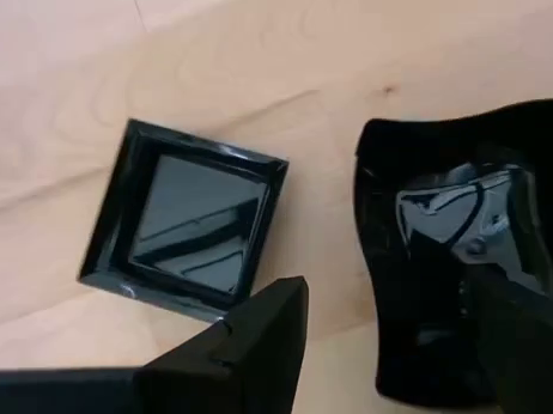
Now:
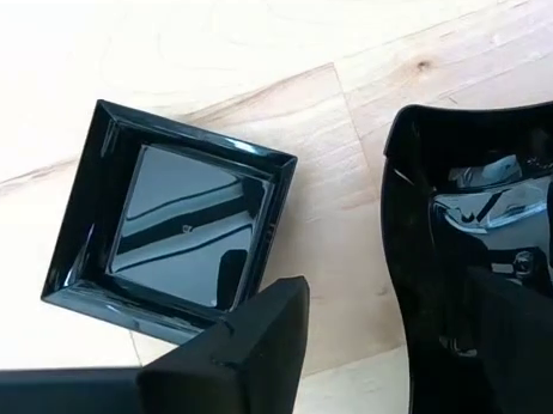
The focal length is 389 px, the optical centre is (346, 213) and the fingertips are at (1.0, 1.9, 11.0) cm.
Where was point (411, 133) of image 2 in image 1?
[375, 141]
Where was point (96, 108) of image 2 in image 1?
[127, 125]
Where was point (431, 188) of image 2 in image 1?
[398, 187]
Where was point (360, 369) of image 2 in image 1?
[340, 340]
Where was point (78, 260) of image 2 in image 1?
[105, 250]
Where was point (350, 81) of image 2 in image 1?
[332, 104]
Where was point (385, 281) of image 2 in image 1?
[361, 265]
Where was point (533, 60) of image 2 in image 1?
[477, 85]
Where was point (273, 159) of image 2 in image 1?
[268, 164]
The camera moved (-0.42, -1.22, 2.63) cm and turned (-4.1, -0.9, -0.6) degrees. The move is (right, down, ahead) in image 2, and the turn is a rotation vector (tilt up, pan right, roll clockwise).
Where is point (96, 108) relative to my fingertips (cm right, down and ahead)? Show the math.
In image 1: (127, 125)
Lens distortion: small
Corrected for the turn = (127, 125) rotated by (4.1, 0.9, 0.6) degrees = (132, 94)
Disparity in x = 132 - 96 = 36 px
Pixels from centre = 132 - 346 = -214 px
Depth = (focal length × move right - pixels from centre × move ahead) / disparity = (389 × (-0.42) - (-214) × 2.63) / 36 = (-163.38 - (-562.82)) / 36 = 399.44 / 36 = 11.1 cm
Right of the camera = (x - centre x) × depth / focal length = (96 - 346) × 11.1 / 389 = -7.1 cm
Down from the camera = (y - centre y) × depth / focal length = (108 - 213) × 11.1 / 389 = -3.0 cm
From the fingertips = (right, down, depth) - fingertips = (-7.1, -3.0, 11.1) - (1.0, 1.9, 11.0) = (-8.1, -4.9, 0.1) cm
Would the fingertips close on that exact spot? no
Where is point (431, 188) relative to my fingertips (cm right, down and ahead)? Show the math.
In image 1: (398, 187)
Lens distortion: small
Corrected for the turn = (398, 187) rotated by (4.1, 0.9, 0.6) degrees = (405, 159)
Disparity in y = 159 - 188 = -29 px
Pixels from centre = 159 - 213 = -54 px
Depth = (focal length × move down - pixels from centre × move ahead) / disparity = (389 × (-1.22) - (-54) × 2.63) / (-29) = (-474.58 - (-142.02)) / (-29) = -332.56 / (-29) = 11.5 cm
Right of the camera = (x - centre x) × depth / focal length = (431 - 346) × 11.5 / 389 = 2.5 cm
Down from the camera = (y - centre y) × depth / focal length = (188 - 213) × 11.5 / 389 = -0.7 cm
From the fingertips = (right, down, depth) - fingertips = (2.5, -0.7, 11.5) - (1.0, 1.9, 11.0) = (1.5, -2.6, 0.5) cm
Would the fingertips close on that exact spot? no
